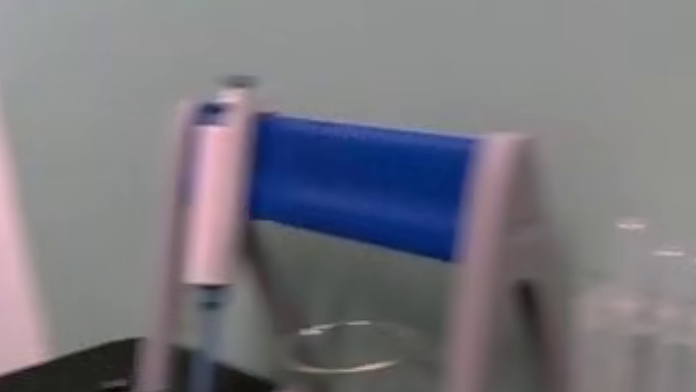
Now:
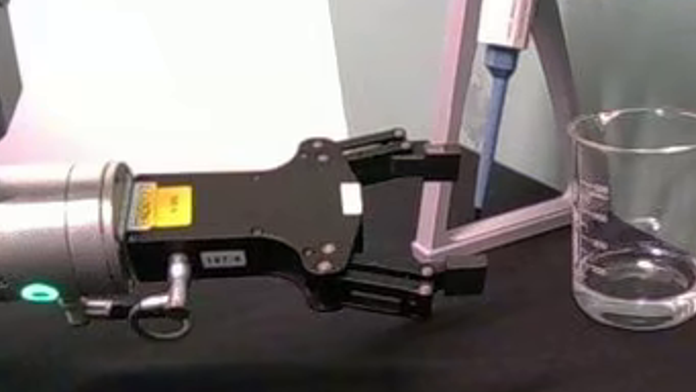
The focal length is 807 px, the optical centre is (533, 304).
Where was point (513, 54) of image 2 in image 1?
[222, 288]
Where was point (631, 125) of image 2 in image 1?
[339, 343]
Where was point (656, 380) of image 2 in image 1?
out of view
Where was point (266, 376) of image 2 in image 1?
out of view
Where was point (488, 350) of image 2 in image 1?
out of view
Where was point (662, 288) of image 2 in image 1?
out of view
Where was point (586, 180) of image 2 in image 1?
out of view
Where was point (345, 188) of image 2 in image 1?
out of view
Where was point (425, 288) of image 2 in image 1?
out of view
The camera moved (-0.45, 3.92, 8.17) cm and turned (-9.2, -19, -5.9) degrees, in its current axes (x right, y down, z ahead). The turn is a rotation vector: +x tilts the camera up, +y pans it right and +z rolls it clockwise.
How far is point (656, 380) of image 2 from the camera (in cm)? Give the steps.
Same point in image 1: out of view, so can't triangulate
Estimated depth ≈ 44.7 cm
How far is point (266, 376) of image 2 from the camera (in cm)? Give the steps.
Same point in image 1: out of view, so can't triangulate
Estimated depth ≈ 45.7 cm
